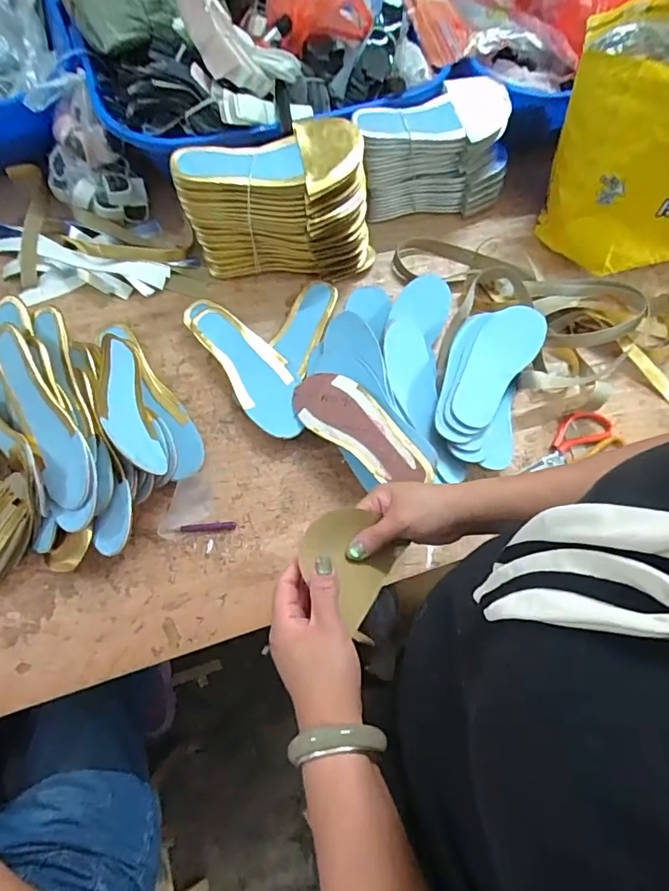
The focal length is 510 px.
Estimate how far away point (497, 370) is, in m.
0.746
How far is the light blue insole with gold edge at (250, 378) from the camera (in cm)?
76.6
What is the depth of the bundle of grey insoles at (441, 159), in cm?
87.0
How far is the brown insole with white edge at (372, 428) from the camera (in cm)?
67.9
